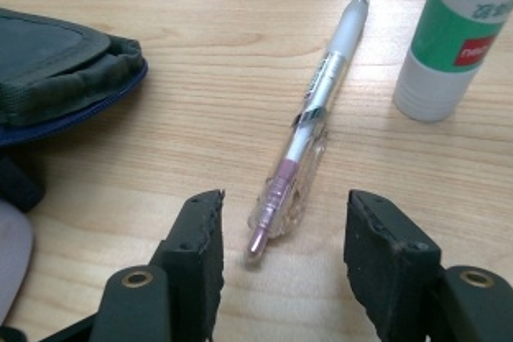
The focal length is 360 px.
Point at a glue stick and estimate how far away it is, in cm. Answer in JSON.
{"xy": [461, 23], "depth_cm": 10.7}
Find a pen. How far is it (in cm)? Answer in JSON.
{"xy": [277, 214], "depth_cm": 12.3}
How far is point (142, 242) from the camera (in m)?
0.129
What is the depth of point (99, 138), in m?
0.155
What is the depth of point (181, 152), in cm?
14.7
